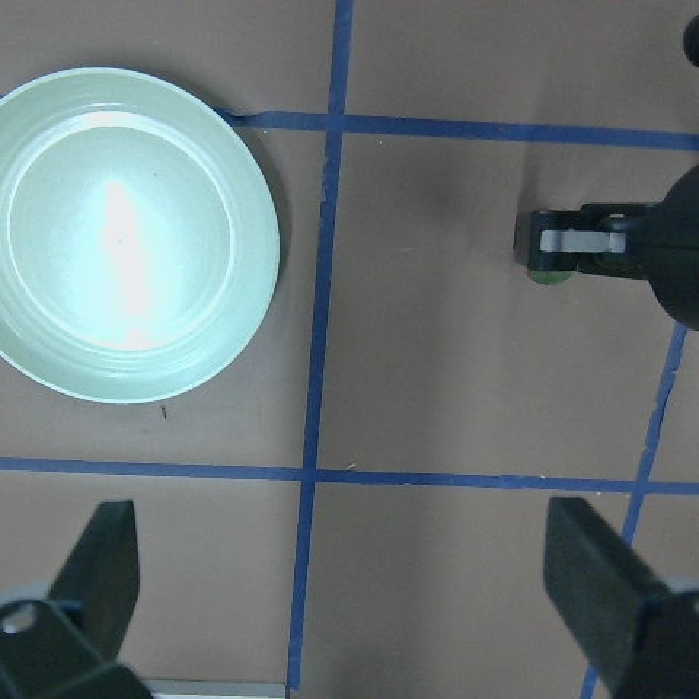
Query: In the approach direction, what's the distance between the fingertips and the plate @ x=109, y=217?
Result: 26.8 centimetres.
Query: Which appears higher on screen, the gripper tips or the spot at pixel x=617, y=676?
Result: The gripper tips.
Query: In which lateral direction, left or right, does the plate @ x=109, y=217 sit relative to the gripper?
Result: Left.
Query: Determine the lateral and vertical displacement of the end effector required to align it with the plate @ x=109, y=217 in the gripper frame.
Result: 12.7 centimetres to the left, 6.3 centimetres up.
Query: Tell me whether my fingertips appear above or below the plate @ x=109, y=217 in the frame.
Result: Below.
